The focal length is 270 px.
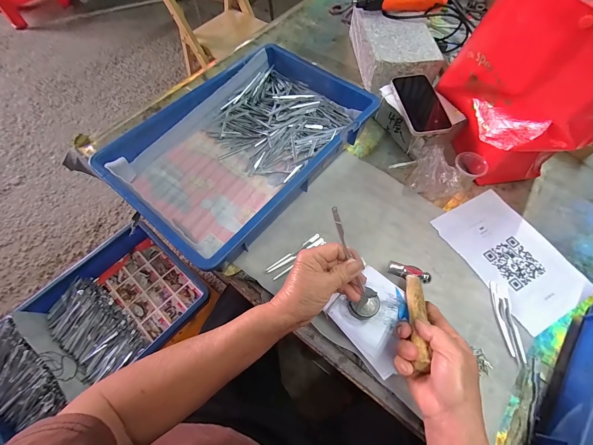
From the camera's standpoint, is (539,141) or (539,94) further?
(539,141)

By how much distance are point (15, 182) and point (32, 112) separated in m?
0.34

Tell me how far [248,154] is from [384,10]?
0.43 meters

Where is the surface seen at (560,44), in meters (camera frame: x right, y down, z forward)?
(0.294, -0.198, 0.305)

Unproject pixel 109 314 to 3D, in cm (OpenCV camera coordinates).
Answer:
(-40.5, 19.9, 59.3)

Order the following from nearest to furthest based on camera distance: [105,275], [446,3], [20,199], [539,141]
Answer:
[539,141], [446,3], [105,275], [20,199]

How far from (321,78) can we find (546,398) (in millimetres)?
609

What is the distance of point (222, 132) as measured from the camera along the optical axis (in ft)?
1.74

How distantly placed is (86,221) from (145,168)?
75.5cm

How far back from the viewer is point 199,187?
0.49m

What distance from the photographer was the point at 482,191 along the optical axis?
49.2cm

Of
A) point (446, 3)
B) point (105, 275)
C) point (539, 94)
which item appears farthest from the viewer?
point (105, 275)

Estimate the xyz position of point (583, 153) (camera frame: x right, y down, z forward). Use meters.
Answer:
(0.540, -0.129, 0.516)

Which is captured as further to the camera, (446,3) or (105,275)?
(105,275)

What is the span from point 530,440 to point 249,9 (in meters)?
1.45

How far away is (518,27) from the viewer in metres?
0.34

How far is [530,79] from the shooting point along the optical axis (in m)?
0.35

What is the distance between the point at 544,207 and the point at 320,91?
46.5 centimetres

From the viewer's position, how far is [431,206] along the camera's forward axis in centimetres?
48.1

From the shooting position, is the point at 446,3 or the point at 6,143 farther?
the point at 6,143

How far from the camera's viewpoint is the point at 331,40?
27.12 inches

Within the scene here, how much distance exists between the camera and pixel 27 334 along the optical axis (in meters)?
0.54

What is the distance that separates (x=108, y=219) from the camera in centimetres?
102.4
